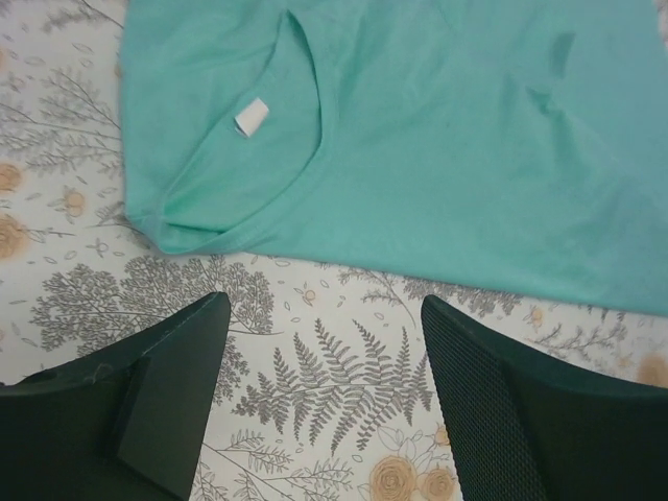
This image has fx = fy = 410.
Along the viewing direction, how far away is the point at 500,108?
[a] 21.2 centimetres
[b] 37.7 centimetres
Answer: b
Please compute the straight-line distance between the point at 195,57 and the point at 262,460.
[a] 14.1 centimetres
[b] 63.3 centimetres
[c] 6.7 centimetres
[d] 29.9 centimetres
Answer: d
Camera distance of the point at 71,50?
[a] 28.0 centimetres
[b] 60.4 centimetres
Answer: a
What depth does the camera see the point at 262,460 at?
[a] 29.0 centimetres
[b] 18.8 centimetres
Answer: a
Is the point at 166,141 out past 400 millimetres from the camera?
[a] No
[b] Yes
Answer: a
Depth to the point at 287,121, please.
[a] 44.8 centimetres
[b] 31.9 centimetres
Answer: b
